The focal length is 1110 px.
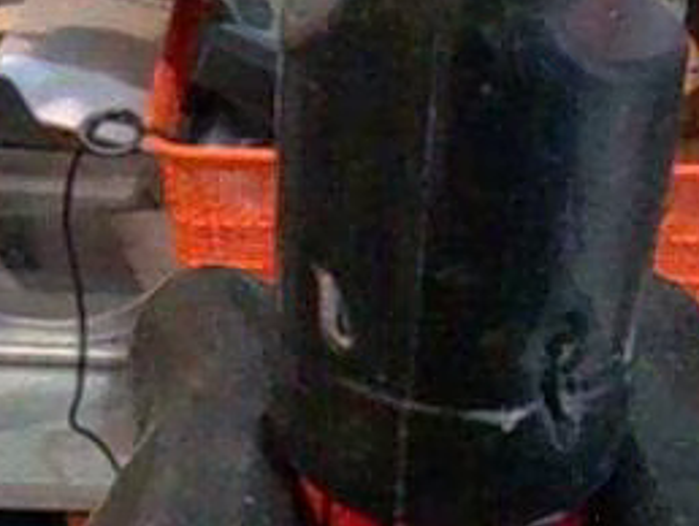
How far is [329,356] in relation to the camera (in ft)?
0.206

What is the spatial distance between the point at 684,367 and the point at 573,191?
0.086ft

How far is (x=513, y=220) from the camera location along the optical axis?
56mm

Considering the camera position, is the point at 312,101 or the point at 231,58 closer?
the point at 312,101

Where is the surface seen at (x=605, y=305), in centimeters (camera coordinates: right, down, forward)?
(1.4, 0.2, 6.0)

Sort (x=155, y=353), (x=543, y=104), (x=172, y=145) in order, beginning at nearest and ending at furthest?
1. (x=543, y=104)
2. (x=155, y=353)
3. (x=172, y=145)

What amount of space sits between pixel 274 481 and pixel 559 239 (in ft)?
0.077

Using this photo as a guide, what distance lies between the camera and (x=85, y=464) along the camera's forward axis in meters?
0.574

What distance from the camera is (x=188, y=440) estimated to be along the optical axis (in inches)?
2.69

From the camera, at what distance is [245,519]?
6.3 cm

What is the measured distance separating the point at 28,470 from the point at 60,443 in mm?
24

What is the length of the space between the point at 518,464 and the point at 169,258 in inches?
22.31

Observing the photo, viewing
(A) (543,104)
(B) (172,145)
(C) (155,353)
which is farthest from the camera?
(B) (172,145)

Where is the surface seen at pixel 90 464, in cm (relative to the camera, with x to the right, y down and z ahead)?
(-13.5, 10.6, 57.4)

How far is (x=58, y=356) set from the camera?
628 mm

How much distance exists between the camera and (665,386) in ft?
0.244

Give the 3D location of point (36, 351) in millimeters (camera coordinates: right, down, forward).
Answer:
(-178, 50, 628)

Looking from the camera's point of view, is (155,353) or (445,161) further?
(155,353)

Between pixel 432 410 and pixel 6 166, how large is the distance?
518 mm

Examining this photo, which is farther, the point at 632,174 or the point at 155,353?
the point at 155,353

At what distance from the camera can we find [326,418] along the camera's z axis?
65mm

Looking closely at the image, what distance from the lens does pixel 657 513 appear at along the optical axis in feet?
0.211
